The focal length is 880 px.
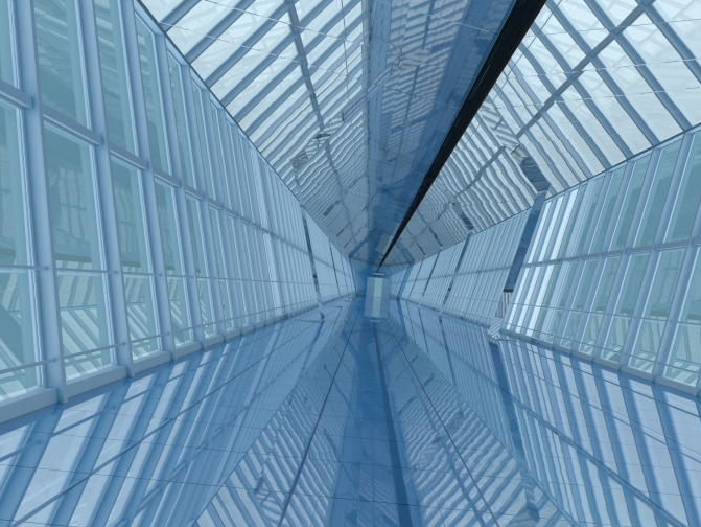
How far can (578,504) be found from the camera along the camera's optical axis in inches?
211

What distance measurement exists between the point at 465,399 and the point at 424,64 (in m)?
3.80

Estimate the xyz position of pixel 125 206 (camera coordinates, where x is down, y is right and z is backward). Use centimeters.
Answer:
(-150, -592, -2408)

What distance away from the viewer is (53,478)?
15.9 feet

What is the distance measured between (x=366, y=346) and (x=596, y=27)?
9568 millimetres

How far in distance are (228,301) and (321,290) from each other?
61.6 feet

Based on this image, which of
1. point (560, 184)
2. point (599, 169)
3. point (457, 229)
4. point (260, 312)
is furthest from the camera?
point (457, 229)

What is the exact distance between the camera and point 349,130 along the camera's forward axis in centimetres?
1735

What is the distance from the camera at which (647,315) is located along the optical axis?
3086 centimetres

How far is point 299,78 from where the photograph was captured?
45.3ft

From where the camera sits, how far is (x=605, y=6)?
307 inches

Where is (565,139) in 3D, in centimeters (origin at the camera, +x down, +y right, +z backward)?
(-224, 403, -1656)

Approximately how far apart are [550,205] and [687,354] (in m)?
7.73

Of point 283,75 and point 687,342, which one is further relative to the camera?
point 687,342

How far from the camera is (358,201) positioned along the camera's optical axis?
32269 mm

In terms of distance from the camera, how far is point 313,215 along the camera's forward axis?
44965 mm

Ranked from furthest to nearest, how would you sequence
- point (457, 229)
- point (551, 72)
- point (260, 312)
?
point (457, 229)
point (260, 312)
point (551, 72)

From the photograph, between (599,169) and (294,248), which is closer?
(599,169)

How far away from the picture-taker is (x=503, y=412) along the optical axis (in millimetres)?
9184

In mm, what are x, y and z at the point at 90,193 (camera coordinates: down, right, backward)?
(-1924, -7231, -25308)

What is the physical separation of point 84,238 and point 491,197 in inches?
471

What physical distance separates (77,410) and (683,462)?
4.43 meters

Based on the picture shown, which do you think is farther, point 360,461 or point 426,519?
point 360,461
